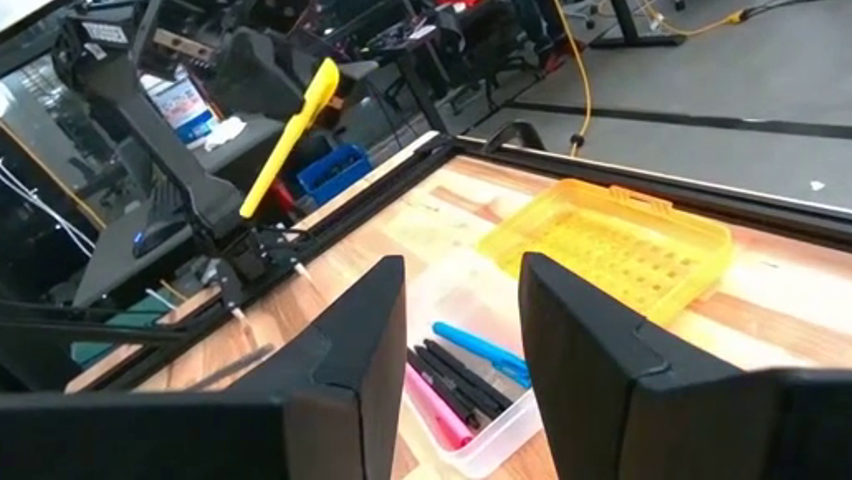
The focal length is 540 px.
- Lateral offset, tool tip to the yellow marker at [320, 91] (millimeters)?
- 75 mm left
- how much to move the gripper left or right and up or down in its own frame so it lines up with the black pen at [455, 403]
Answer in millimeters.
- 25 mm right and 253 mm down
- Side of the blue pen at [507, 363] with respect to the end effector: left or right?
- right
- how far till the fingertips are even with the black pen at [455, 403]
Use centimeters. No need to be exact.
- 23 cm
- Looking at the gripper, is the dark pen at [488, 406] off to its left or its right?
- right
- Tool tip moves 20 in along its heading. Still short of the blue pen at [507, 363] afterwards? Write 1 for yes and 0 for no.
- 0
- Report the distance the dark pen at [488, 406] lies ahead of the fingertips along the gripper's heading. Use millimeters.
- 217 mm
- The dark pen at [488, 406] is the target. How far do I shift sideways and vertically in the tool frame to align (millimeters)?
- 48 mm right and 241 mm down
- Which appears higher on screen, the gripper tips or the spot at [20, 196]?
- the spot at [20, 196]
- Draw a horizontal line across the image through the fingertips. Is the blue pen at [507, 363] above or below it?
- below
